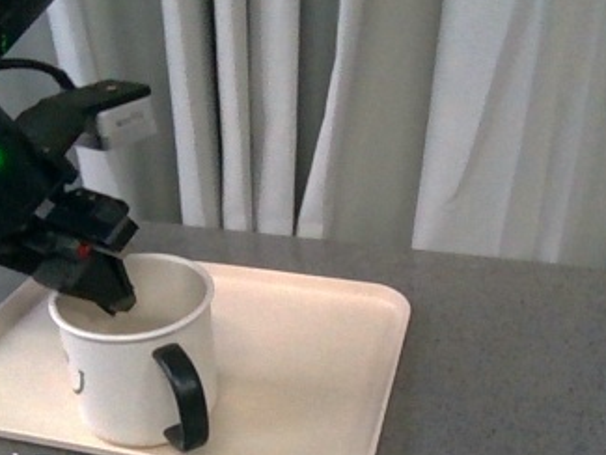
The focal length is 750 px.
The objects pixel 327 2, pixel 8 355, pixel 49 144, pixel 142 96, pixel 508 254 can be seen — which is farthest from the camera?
pixel 508 254

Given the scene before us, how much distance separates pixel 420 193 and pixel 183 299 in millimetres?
261

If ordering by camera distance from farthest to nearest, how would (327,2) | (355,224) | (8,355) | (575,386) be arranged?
(355,224), (327,2), (8,355), (575,386)

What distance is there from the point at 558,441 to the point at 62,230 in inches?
12.45

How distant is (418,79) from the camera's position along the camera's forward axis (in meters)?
0.61

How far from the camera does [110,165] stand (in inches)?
28.18

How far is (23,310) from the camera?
0.58m

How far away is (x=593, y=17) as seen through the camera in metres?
0.54

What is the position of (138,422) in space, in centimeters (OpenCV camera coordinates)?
(-9.5, 11.3, 42.2)

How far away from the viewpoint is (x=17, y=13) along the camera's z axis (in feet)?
1.13

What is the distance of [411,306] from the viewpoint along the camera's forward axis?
23.19 inches

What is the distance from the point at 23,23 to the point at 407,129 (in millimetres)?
359

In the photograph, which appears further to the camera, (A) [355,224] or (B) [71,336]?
(A) [355,224]

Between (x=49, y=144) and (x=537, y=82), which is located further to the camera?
(x=537, y=82)

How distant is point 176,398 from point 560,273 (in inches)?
15.07

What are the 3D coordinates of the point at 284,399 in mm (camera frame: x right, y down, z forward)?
(-12, 114, 482)

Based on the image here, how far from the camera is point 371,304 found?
1.929 ft

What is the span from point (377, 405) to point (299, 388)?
55 millimetres

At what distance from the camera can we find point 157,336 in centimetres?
39.4

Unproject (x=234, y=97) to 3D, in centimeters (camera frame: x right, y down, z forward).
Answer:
(-5.8, -10.7, 64.1)

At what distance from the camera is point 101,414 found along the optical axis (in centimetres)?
43.0

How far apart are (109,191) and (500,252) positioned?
0.37 m

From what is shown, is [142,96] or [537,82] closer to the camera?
[142,96]
